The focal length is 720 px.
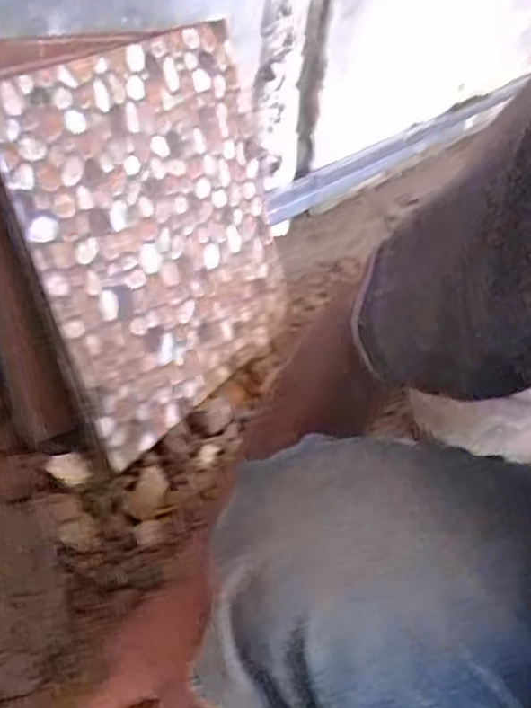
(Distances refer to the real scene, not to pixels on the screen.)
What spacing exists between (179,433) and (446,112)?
1.060 meters

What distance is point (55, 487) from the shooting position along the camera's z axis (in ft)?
2.440

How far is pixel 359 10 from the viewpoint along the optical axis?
120.2 centimetres

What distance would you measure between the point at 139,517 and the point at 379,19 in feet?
3.099

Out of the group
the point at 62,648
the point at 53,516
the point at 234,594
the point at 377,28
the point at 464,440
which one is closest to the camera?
the point at 234,594

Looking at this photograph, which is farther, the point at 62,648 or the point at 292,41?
the point at 292,41

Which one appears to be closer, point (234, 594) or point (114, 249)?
point (234, 594)

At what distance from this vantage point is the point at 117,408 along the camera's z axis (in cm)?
75.1

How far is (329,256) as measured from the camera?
1206 mm

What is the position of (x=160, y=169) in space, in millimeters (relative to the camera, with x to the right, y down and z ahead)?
(-118, -201, 805)

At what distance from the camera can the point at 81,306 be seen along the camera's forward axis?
0.705 metres

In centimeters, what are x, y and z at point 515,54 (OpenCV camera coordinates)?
(53.9, -65.0, 172.8)

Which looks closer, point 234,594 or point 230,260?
point 234,594

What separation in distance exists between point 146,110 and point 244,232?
8.26 inches

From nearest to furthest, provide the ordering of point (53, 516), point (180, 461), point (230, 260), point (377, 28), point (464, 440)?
point (464, 440) < point (53, 516) < point (180, 461) < point (230, 260) < point (377, 28)

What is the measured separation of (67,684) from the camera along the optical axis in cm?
58.6

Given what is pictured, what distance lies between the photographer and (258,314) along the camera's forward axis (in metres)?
0.971

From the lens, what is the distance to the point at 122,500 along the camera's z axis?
75.4 cm

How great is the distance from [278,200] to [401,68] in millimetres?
407

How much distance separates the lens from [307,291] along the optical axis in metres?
1.133

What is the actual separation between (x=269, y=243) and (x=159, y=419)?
0.313 m

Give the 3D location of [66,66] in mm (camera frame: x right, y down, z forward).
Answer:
(-191, -272, 696)

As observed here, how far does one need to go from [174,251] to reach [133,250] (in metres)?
0.065
